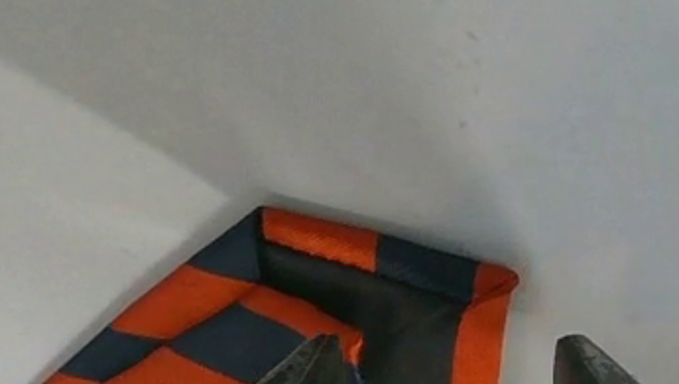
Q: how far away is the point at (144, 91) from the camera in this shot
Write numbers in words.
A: sixteen centimetres
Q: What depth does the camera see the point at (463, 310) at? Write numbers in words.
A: fifteen centimetres
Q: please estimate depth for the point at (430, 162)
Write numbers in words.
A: fourteen centimetres
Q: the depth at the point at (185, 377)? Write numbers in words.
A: nineteen centimetres
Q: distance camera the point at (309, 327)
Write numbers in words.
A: sixteen centimetres
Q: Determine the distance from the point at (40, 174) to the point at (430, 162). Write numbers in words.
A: eight centimetres
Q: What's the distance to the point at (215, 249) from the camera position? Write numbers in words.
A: seventeen centimetres
